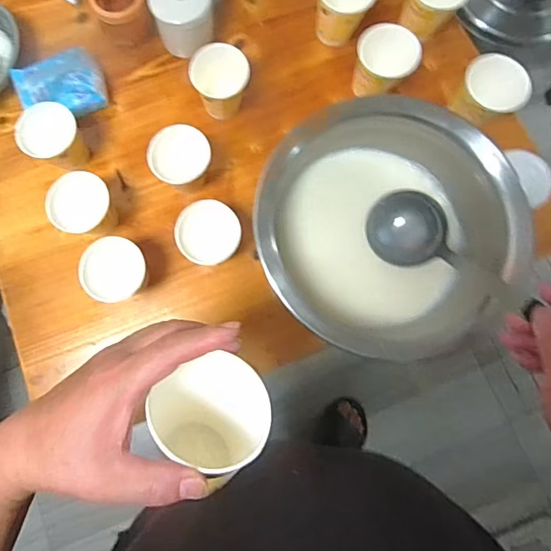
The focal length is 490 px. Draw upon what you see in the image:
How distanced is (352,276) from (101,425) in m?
0.484

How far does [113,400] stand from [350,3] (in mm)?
601

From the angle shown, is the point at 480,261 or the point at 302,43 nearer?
the point at 480,261

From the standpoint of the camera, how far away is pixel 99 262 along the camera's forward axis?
573 mm

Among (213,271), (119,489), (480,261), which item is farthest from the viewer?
(213,271)

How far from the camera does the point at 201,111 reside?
710mm

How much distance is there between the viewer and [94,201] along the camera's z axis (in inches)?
22.86

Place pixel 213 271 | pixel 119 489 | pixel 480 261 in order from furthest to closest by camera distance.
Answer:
pixel 213 271 > pixel 480 261 > pixel 119 489

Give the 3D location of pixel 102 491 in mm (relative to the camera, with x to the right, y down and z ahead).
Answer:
(-100, 119, 289)

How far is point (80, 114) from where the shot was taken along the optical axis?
0.670 metres

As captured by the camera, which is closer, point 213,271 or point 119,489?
point 119,489

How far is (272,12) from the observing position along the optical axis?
2.444 ft

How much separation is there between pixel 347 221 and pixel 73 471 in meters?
0.502

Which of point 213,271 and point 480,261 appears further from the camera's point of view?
point 213,271

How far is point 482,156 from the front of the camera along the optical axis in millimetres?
565

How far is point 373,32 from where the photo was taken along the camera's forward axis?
0.621 meters

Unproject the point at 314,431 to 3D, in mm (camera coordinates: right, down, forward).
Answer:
(86, 375, 1334)

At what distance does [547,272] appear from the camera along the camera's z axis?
1.449 m

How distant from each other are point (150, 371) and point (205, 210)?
318 millimetres

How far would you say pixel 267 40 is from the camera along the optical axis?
0.728 meters

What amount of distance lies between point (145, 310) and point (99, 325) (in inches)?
2.76

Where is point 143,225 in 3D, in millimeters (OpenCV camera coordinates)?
(-197, -76, 693)

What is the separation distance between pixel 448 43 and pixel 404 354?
47.9 cm
